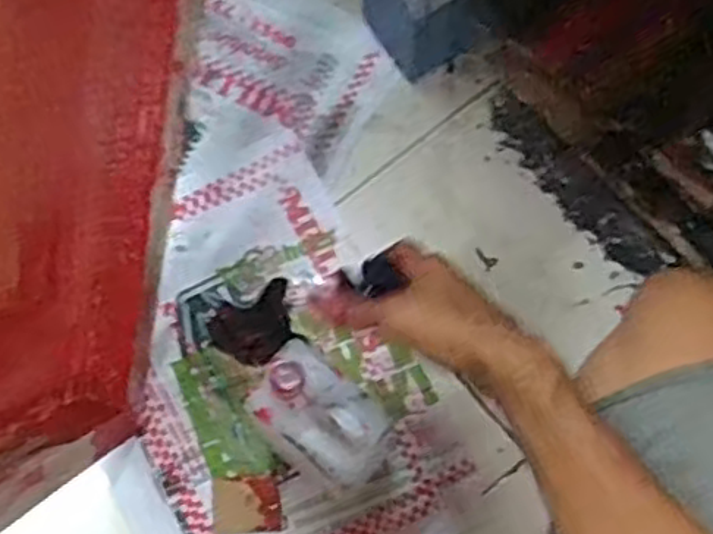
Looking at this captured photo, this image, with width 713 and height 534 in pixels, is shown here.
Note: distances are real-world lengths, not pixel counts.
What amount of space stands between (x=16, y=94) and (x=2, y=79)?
16 millimetres

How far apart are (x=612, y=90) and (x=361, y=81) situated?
23.8 centimetres

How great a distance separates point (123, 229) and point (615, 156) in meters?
0.449

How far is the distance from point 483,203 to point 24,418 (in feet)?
1.505

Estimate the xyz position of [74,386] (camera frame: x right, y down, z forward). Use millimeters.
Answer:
(-230, 98, 696)

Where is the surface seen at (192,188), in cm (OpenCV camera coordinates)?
(-15.7, -7.2, 84.5)

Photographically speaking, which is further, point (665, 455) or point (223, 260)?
point (223, 260)

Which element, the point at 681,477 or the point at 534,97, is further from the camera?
the point at 534,97

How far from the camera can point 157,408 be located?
30.37 inches

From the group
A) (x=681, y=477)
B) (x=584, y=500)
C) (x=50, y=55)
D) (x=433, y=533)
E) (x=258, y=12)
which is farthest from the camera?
(x=258, y=12)

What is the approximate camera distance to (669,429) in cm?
50.7

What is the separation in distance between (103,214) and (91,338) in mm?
102

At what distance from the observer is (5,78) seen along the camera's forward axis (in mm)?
533

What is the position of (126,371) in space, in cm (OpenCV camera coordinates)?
(-19.5, 9.0, 72.8)

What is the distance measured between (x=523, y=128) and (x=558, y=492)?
1.581ft

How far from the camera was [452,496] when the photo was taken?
0.742 m

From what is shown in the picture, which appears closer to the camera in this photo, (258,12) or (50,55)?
(50,55)

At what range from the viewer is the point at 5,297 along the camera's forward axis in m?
0.590

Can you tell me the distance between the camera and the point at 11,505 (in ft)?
1.903

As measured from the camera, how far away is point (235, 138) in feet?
2.835

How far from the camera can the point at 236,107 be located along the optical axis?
873 mm

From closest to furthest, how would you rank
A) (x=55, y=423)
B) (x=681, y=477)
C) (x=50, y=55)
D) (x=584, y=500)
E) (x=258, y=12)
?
(x=584, y=500), (x=681, y=477), (x=50, y=55), (x=55, y=423), (x=258, y=12)

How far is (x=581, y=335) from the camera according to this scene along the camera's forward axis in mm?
816
